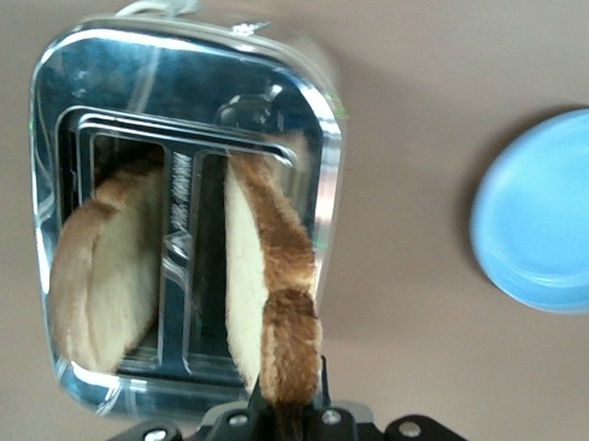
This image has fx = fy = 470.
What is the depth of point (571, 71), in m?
0.39
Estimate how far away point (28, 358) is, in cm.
50.9
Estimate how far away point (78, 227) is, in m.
0.21
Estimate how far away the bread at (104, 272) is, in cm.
24.5
